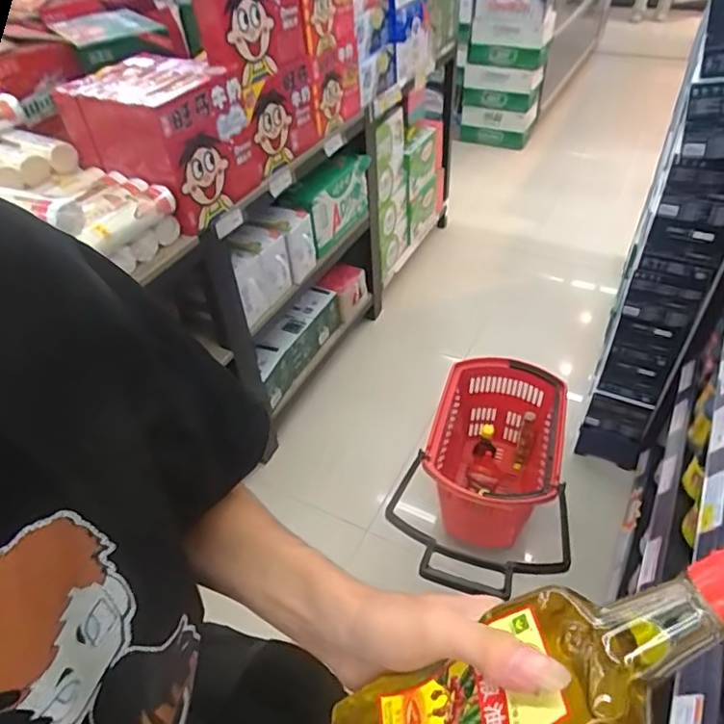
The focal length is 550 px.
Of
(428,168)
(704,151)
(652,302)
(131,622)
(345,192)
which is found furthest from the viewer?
(428,168)

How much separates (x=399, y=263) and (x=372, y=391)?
0.507m

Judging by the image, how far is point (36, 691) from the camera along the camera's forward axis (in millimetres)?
242

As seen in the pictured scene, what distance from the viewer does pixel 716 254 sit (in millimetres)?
1146

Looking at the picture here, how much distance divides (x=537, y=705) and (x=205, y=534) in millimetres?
243

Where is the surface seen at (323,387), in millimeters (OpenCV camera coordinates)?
(-145, 95, 2053)

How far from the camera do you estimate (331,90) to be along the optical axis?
4.482 feet

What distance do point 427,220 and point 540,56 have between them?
98.5 cm

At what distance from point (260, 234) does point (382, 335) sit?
0.762 metres

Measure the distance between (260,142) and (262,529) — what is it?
1.061 metres

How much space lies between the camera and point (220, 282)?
4.027ft

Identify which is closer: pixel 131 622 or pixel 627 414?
pixel 131 622

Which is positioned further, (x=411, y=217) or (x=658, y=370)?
(x=411, y=217)

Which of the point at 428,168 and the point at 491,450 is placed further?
the point at 428,168

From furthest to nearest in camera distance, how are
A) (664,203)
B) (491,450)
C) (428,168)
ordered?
(428,168), (491,450), (664,203)

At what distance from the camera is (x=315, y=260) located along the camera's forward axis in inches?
60.61

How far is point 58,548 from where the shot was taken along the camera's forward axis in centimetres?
25.2

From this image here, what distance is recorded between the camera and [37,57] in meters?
1.197

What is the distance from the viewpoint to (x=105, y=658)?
11.42 inches

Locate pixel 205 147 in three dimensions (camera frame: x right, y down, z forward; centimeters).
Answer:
(-31.1, -42.6, 110.1)

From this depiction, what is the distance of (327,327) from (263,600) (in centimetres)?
143.8

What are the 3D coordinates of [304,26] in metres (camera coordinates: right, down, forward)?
(-0.128, -0.750, 1.237)

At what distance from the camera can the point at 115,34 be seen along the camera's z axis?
4.155 feet
